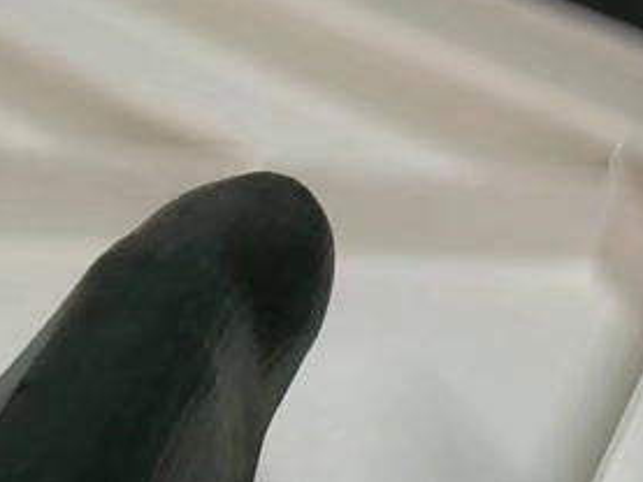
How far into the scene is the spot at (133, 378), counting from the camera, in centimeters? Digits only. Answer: 6.7
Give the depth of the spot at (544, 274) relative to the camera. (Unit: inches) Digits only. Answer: 9.5
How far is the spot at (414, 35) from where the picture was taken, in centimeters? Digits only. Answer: 30.0
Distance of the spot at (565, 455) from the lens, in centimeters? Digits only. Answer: 20.3
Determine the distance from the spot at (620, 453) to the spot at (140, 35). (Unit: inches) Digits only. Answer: 8.3
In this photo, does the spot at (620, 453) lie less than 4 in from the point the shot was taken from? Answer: Nope
